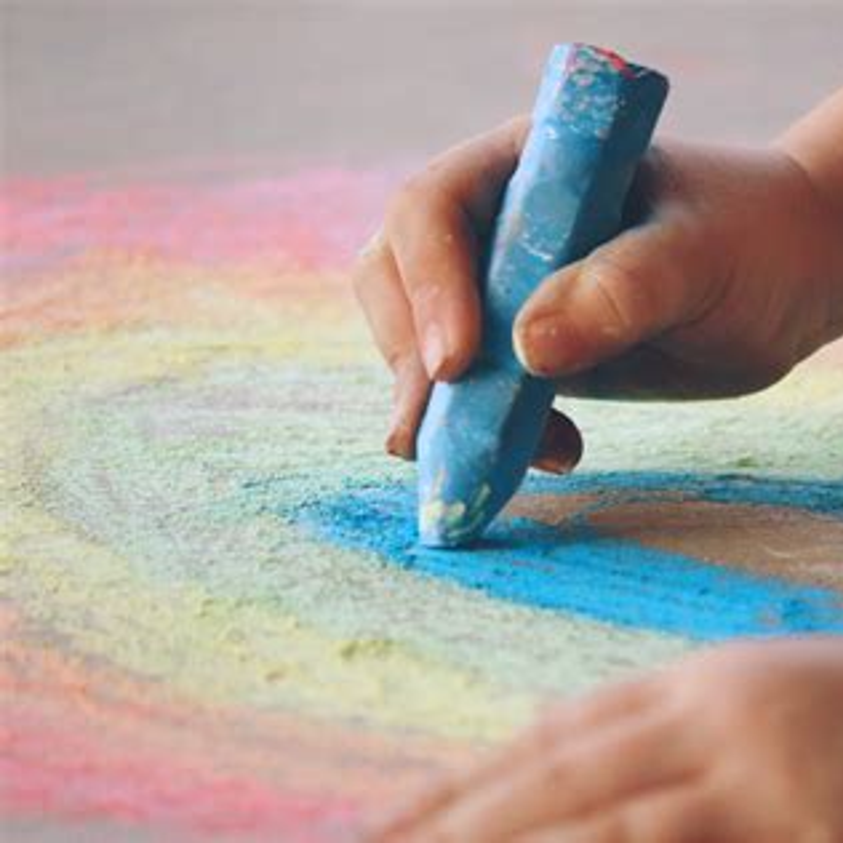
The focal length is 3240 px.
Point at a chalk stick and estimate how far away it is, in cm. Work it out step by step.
Pixel: (529, 252)
Opposite edges: (438, 545), (614, 54)
Apparent size = √((614 - 438)² + (545 - 54)²) = 522 px
True size ≈ 10.0 cm
Depth = focal length × true size / apparent size = 3240 × 10.0 / 522 = 62.1 cm
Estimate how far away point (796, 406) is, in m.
0.735
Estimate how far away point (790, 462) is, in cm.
69.1
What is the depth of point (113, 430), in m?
0.698
